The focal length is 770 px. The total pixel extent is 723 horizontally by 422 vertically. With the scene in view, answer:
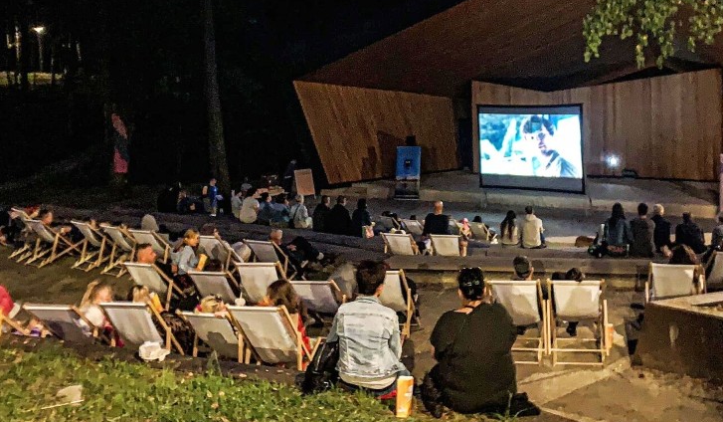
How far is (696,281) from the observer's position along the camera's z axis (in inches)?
314

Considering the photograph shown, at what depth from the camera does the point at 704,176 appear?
19181mm

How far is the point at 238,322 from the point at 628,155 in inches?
647

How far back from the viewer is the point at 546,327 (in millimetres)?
7152

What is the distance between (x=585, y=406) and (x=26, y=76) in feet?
122

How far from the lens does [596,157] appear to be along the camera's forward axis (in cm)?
2093

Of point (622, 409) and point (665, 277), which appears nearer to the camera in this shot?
point (622, 409)

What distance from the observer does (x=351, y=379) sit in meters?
4.92

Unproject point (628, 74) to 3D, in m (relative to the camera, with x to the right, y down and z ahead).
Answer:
(7.02, -3.60, 20.34)

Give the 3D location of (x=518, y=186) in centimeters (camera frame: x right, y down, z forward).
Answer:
(388, -60, 1909)

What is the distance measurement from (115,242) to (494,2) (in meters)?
8.58

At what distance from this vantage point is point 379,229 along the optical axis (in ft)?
44.1

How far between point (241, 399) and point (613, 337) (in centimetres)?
412

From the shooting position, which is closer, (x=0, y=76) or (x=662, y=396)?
(x=662, y=396)

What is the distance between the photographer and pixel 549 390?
641 cm

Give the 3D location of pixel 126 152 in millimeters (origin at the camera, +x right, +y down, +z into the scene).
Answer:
(-6393, -1585, 21151)

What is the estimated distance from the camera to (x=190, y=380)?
5.43 m

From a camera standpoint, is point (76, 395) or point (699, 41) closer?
point (76, 395)

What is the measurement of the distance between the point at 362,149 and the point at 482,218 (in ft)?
15.1

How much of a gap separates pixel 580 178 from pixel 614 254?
7.28 metres

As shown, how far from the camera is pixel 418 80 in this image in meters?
20.8

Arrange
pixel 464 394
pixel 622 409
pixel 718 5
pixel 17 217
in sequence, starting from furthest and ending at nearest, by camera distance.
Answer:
pixel 17 217, pixel 718 5, pixel 622 409, pixel 464 394

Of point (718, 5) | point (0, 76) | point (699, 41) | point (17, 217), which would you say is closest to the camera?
point (718, 5)
